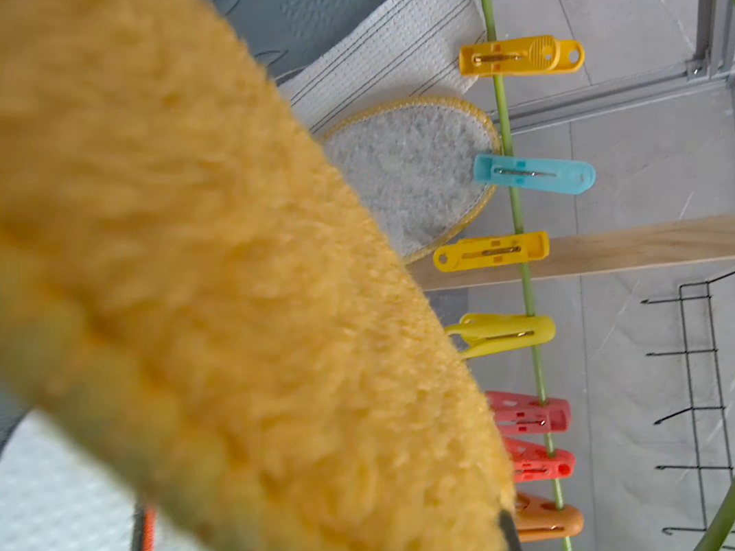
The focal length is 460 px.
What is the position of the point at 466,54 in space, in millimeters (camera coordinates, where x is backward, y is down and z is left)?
(-215, -98, -48)

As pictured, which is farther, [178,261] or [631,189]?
[631,189]

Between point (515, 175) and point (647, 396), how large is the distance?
58.6cm

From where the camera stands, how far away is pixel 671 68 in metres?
0.636

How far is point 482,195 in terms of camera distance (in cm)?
23.3

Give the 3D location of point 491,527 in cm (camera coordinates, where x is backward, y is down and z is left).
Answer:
(-6.9, 3.7, -1.9)

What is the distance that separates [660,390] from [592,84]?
1.547 ft

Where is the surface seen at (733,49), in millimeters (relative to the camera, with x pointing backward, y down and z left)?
(-541, -296, -501)

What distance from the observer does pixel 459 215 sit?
24.6 cm

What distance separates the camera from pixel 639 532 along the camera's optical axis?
0.610 metres

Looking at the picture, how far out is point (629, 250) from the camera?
281 millimetres

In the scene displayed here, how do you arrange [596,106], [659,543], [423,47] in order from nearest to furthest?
[423,47], [659,543], [596,106]

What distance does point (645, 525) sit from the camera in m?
0.606

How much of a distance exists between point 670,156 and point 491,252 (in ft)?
2.013

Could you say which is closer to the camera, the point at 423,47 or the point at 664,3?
the point at 423,47

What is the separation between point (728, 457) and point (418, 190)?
629 millimetres

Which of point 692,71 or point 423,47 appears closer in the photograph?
point 423,47

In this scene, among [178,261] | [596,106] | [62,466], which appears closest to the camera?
[178,261]

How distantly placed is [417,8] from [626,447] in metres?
0.672

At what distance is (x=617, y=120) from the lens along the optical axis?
0.700 metres

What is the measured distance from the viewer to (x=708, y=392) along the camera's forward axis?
57.3 centimetres

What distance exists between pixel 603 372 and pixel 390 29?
0.633 m

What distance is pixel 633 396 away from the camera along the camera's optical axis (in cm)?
63.8
